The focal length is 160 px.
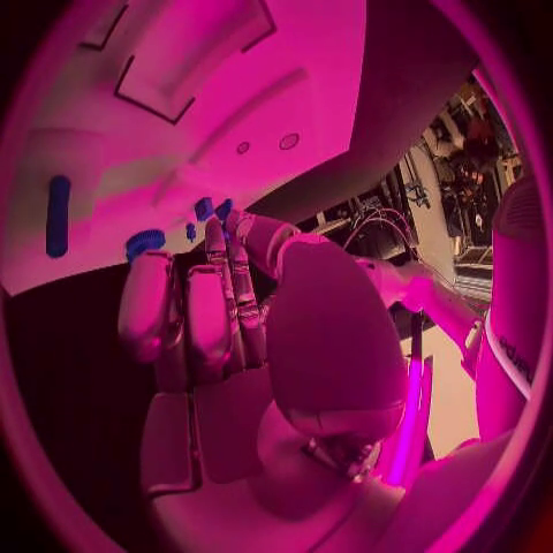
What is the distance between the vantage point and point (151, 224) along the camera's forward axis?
0.528 ft

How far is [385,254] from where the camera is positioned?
3.721ft

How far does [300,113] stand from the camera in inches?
4.28

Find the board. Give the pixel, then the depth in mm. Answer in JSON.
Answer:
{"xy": [174, 138], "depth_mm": 84}

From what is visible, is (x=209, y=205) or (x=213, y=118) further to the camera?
(x=209, y=205)

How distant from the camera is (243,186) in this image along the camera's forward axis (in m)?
0.194

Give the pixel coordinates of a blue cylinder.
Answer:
(55, 214)

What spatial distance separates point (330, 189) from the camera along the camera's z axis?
0.366m

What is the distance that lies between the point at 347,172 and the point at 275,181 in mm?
188

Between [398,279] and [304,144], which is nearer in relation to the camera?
[304,144]

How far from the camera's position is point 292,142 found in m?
0.144

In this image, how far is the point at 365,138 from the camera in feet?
0.596

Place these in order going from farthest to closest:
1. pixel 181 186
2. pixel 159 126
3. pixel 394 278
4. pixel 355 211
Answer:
1. pixel 355 211
2. pixel 394 278
3. pixel 181 186
4. pixel 159 126

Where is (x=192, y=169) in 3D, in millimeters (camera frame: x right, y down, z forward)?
(-76, -81, 123)

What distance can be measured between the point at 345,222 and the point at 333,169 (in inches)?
51.12

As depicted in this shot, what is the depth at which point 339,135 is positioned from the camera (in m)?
0.158

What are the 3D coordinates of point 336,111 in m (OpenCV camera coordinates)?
(0.066, -0.135, 0.116)

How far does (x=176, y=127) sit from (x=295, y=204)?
1.111ft

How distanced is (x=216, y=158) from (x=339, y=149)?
0.180 m
